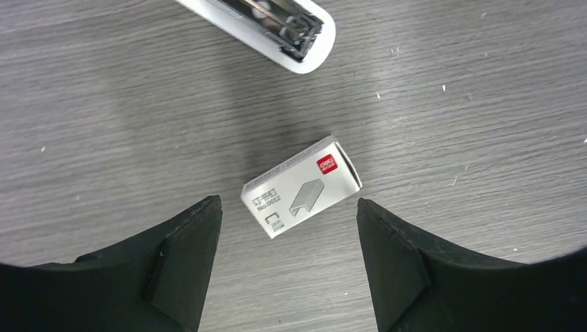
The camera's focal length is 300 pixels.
Relative to my fingertips, how far to the side is the tiny white box at pixel 312,180?

1.3 centimetres to the right

What's the remaining forward stroke to the stubby white stapler?
(A) 1.5 centimetres
(B) 3.8 centimetres
(C) 2.4 centimetres
(D) 6.0 centimetres

(B) 3.8 centimetres

How much farther forward along the gripper's axis is the tiny white box at pixel 312,180 than the fingertips?

0.9 centimetres

